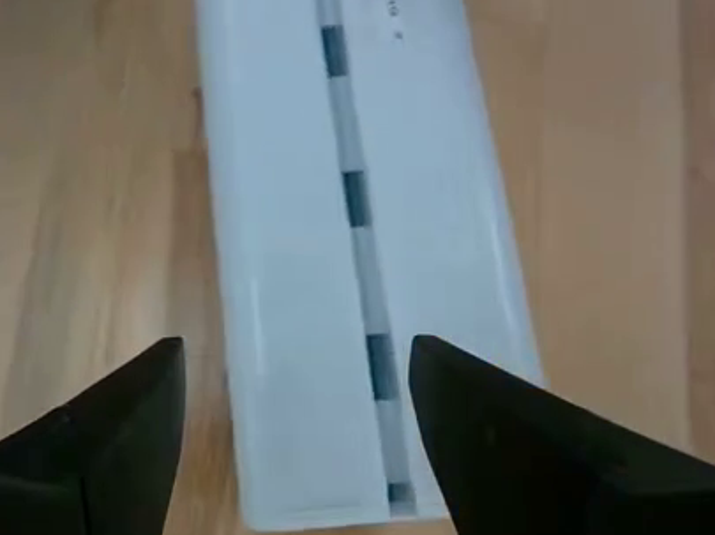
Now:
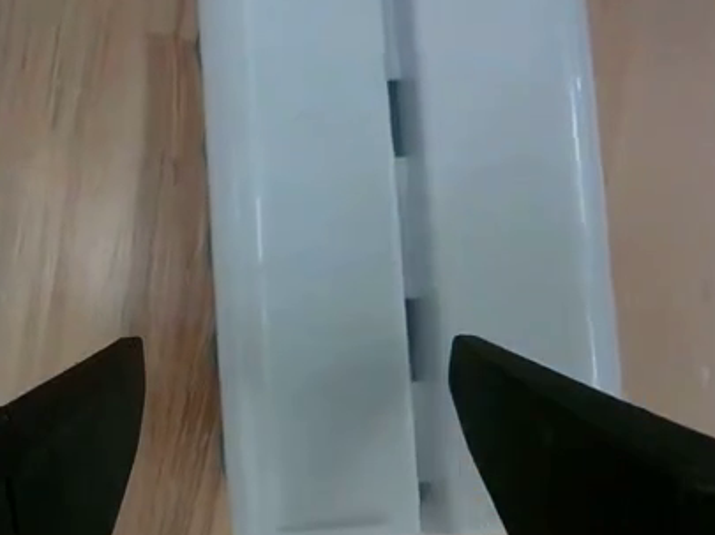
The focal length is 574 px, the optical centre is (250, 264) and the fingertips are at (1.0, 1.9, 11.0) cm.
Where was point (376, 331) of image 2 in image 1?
[345, 360]
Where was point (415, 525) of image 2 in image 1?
[386, 512]
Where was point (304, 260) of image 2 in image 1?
[287, 305]
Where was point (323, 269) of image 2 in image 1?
[302, 312]
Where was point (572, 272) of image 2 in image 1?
[495, 309]
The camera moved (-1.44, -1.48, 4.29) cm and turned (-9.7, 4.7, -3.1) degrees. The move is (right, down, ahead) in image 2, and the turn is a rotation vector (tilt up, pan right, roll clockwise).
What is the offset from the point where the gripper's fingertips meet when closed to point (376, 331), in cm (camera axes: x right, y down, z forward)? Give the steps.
In image 1: (345, 360)
Lens distortion: small
Corrected for the turn = (345, 360) rotated by (9.7, -4.7, 3.1) degrees = (293, 265)
Shift in x = 293 - 376 = -83 px
Pixels from centre = 293 - 250 = 43 px
Depth = (focal length * move right - pixels from centre * move ahead) / shift = (574 * (-1.44) - 43 * 4.29) / (-83) = (-826.56 - 184.47) / (-83) = -1011.03 / (-83) = 12.2 cm
Right of the camera = (x - centre x) * depth / focal length = (376 - 250) * 12.2 / 574 = 2.7 cm
Down from the camera = (y - centre y) * depth / focal length = (331 - 264) * 12.2 / 574 = 1.4 cm
From the fingertips = (right, down, depth) - fingertips = (2.7, 1.4, 12.2) - (1.0, 1.9, 11.0) = (1.7, -0.5, 1.2) cm
Between the fingers? maybe
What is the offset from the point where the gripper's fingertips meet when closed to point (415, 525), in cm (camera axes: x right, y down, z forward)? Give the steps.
In image 1: (386, 512)
Lens distortion: small
Corrected for the turn = (386, 512) rotated by (9.7, -4.7, 3.1) degrees = (321, 406)
Shift in y = 406 - 525 = -119 px
Pixels from centre = 406 - 264 = 142 px
Depth = (focal length * move down - pixels from centre * move ahead) / shift = (574 * (-1.48) - 142 * 4.29) / (-119) = (-849.52 - 609.18) / (-119) = -1458.7 / (-119) = 12.3 cm
Right of the camera = (x - centre x) * depth / focal length = (415 - 250) * 12.3 / 574 = 3.5 cm
Down from the camera = (y - centre y) * depth / focal length = (525 - 264) * 12.3 / 574 = 5.6 cm
From the fingertips = (right, down, depth) - fingertips = (3.5, 5.6, 12.3) - (1.0, 1.9, 11.0) = (2.5, 3.7, 1.3) cm
Between the fingers? no
